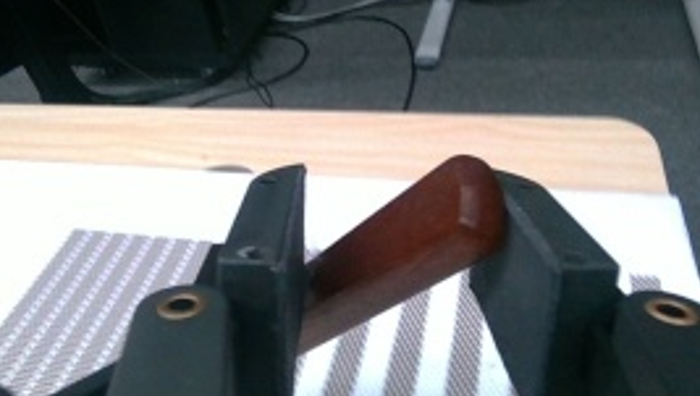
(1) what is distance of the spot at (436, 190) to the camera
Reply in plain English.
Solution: The photo places the spot at (436, 190) at a depth of 9.4 centimeters.
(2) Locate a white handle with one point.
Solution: This image doesn't seem to have a white handle in it.
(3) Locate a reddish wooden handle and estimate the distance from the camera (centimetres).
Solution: (418, 239), 9.3 centimeters
